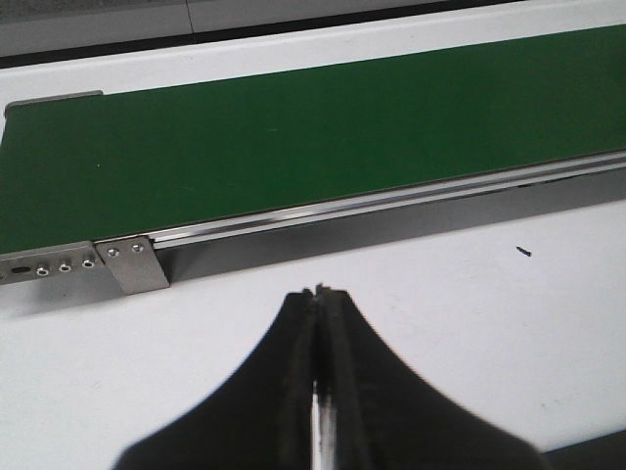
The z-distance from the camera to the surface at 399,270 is 38.4 cm.
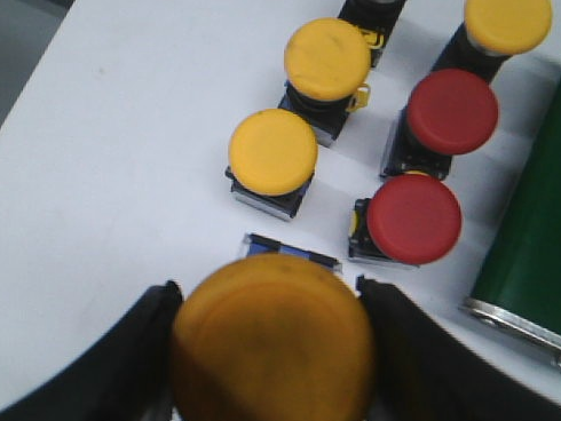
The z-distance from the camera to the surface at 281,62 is 32.4 cm.
